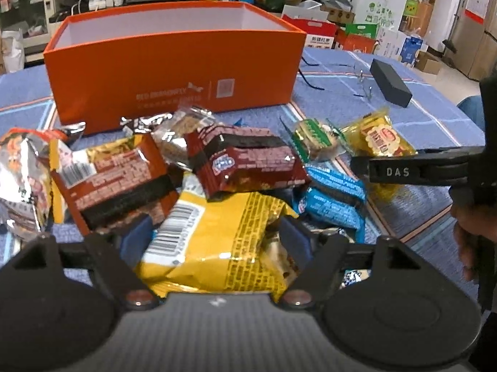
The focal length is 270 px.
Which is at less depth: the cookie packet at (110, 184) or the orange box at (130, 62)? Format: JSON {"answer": "cookie packet"}
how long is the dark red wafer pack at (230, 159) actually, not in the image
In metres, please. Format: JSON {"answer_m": 0.077}
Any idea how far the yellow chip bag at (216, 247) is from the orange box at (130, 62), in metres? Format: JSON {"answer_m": 0.191}
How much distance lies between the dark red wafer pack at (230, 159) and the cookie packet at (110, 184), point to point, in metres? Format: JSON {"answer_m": 0.084}
